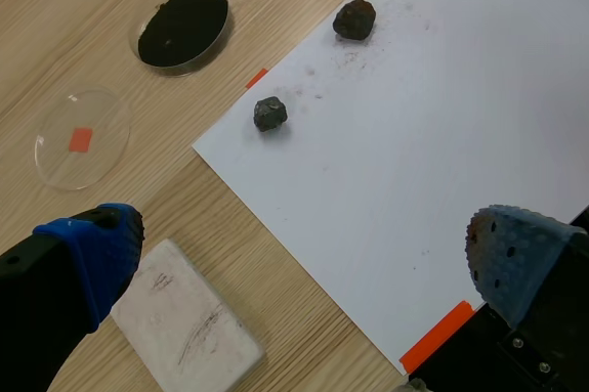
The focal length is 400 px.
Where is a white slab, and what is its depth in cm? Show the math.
Pixel: (185, 343)
Opposite edges: (143, 361), (220, 296)
Span in pixels = sqrt((220 - 143)^2 + (361 - 296)^2) = 101 px
Real span: about 6.3 cm
Depth = focal length * real span / span in pixels = 400 * 6.3 / 101 = 25.0 cm
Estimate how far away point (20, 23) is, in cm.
39.4
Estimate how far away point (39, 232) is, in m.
0.09
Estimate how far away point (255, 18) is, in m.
0.32
